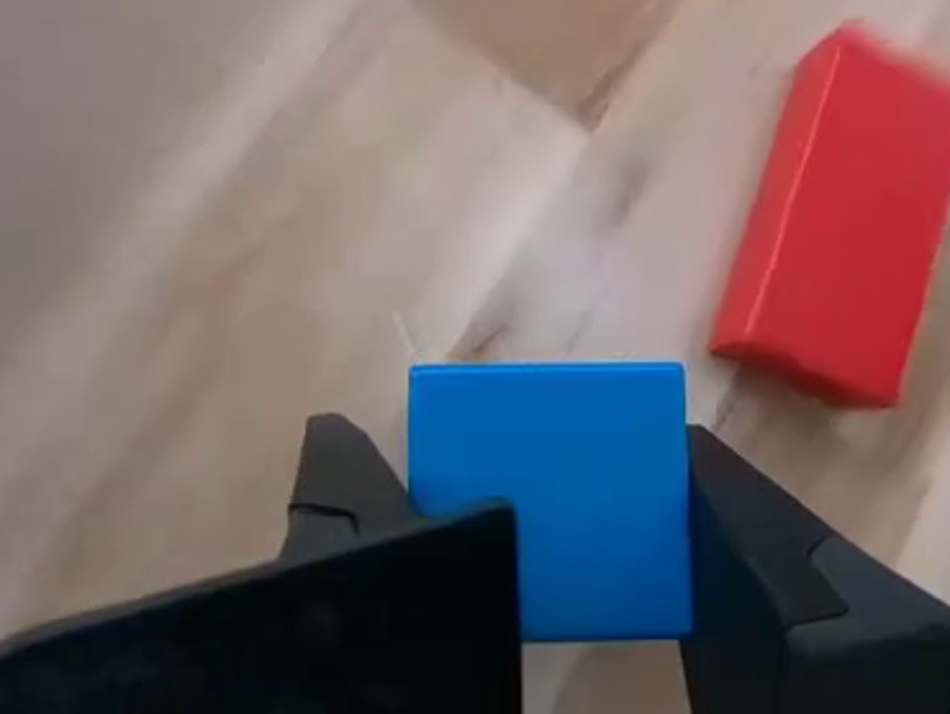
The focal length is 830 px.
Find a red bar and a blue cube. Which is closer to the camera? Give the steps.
Red bar: at (835, 260), depth ≈ 13.8 cm
Blue cube: at (555, 435), depth ≈ 8.9 cm
Compare the depths: 8.9 < 13.8
Closer: blue cube
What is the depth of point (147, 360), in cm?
12.4
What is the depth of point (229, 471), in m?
0.125
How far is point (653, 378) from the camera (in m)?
0.090
